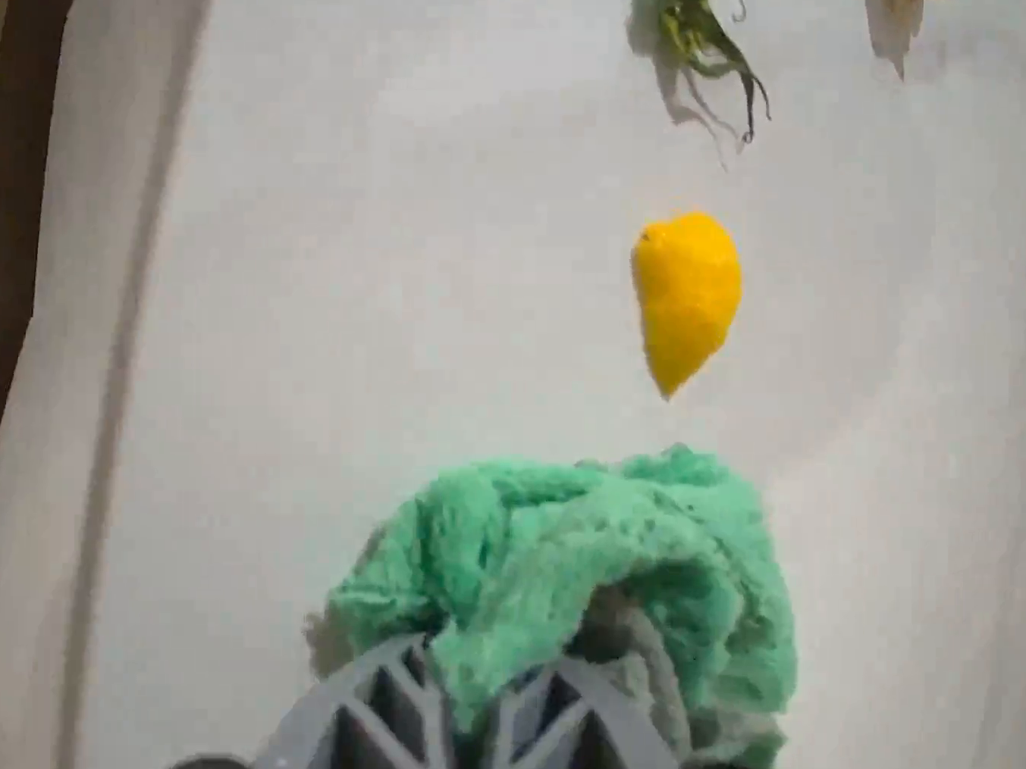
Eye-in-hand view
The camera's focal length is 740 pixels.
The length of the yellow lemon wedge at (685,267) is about 33 mm.
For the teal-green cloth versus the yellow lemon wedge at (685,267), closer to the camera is the teal-green cloth.
